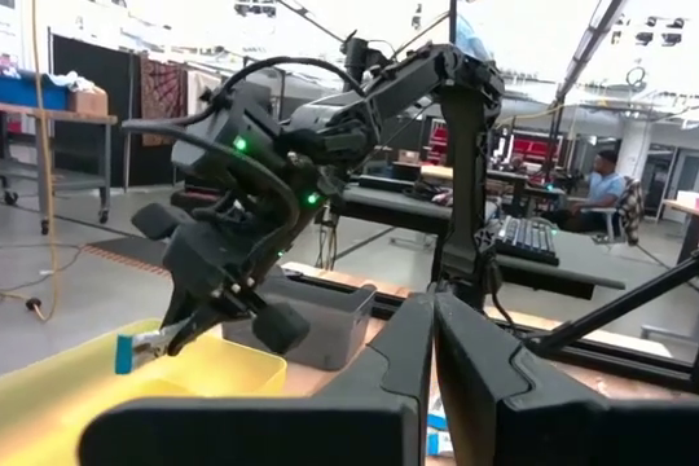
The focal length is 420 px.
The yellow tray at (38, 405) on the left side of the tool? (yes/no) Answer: Yes.
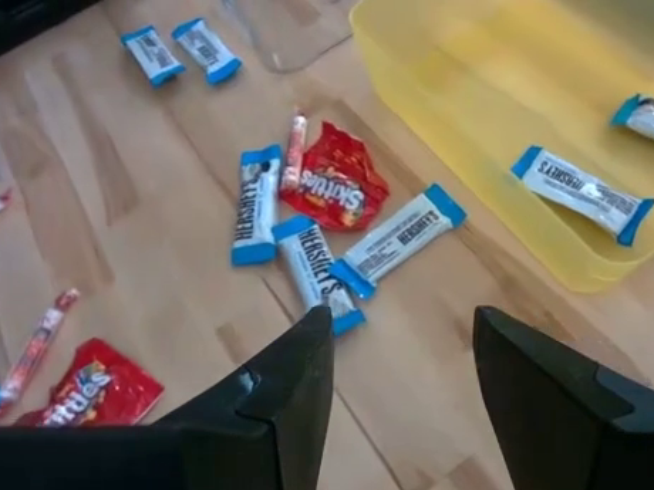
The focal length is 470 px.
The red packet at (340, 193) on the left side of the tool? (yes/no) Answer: Yes.
